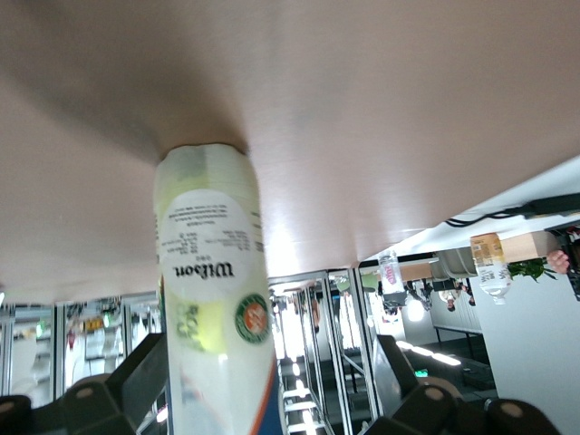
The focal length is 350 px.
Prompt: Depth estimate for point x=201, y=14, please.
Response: Approx. 13.5 cm

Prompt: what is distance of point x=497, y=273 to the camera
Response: Approx. 106.9 cm

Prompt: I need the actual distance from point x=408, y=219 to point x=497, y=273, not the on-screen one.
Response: Approx. 63.7 cm

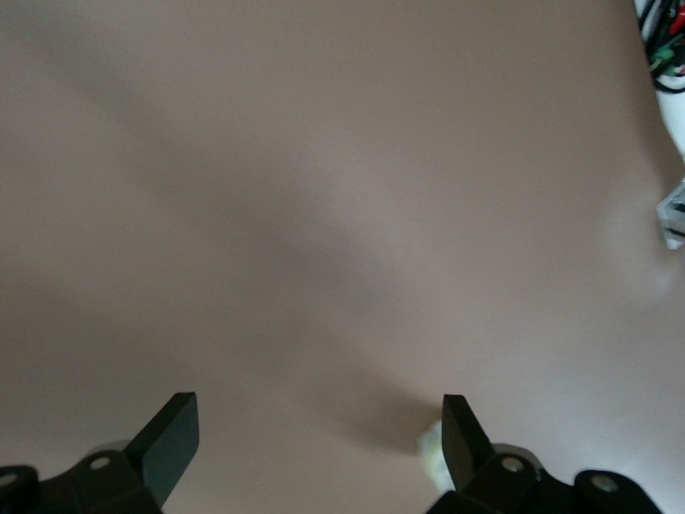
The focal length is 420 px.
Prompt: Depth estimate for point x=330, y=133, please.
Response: Approx. 30.8 cm

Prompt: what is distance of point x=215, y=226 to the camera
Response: Approx. 30.9 cm

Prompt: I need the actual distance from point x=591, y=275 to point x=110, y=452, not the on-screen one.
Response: Approx. 50.9 cm

